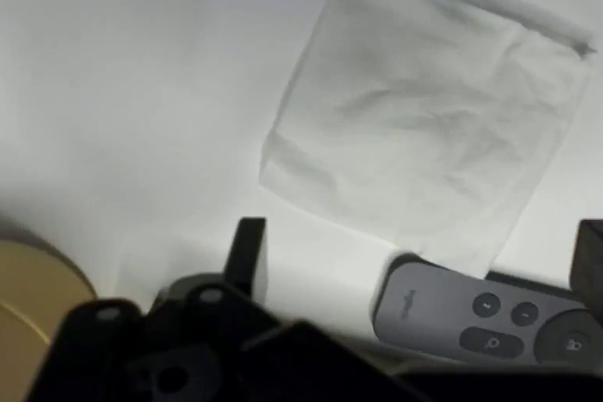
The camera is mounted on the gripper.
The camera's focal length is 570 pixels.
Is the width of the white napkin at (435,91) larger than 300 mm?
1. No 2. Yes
1
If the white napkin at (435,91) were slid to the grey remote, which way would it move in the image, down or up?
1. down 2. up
1
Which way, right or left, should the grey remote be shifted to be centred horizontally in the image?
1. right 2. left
2
